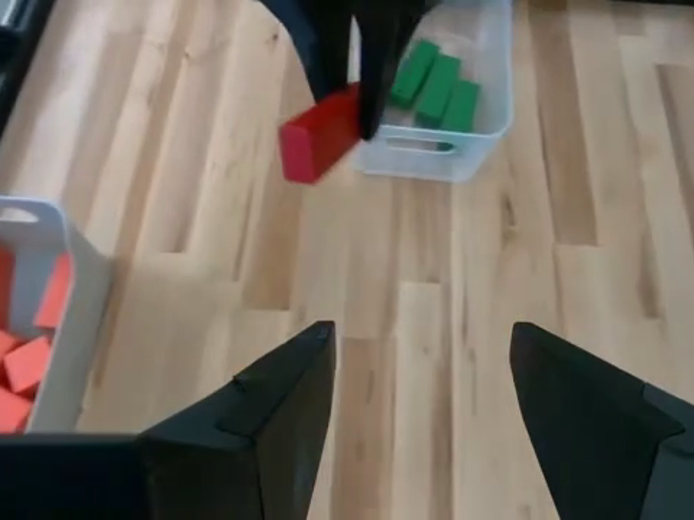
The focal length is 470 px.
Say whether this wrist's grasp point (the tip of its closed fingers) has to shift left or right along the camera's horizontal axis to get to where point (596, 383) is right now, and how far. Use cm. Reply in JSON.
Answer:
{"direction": "right", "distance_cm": 2.0}

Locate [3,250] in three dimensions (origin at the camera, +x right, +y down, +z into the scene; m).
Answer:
(-0.265, -0.007, 0.386)

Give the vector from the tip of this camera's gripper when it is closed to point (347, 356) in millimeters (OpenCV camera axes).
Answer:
(-19, 55, 256)

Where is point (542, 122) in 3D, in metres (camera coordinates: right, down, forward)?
(0.191, -0.135, 0.441)

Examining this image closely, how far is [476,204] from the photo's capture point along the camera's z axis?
16.15 inches

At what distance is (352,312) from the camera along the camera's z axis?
1.238 feet

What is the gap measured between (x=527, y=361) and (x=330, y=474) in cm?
27.8

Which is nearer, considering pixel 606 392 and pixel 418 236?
pixel 606 392

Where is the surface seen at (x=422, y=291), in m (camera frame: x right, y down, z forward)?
(0.063, 0.026, 0.382)

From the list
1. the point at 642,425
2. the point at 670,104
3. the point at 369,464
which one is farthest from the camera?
the point at 670,104

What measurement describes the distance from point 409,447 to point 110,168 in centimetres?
34.8

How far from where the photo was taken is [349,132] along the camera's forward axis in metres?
0.20

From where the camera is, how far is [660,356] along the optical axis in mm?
354

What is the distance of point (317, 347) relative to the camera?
0.09 m

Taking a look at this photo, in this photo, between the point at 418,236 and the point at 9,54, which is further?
the point at 9,54

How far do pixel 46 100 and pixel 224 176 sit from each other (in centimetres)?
19.0

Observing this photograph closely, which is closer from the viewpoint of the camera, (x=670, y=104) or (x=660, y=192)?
(x=660, y=192)

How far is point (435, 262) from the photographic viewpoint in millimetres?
391

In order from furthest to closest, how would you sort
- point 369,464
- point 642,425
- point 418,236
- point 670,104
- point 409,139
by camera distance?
point 670,104 > point 418,236 > point 409,139 > point 369,464 > point 642,425

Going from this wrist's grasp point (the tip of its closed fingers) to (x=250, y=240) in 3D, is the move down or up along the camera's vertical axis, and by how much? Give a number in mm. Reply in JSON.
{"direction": "up", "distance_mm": 36}

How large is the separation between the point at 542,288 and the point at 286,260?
21.5 cm

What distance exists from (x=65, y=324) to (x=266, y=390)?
1.026 feet

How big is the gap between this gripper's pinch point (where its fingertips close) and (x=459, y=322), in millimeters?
274

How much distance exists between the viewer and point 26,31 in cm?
47.2

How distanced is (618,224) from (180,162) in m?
0.40

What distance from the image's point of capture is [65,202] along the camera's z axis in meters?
0.42

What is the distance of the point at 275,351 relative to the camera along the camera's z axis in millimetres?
88
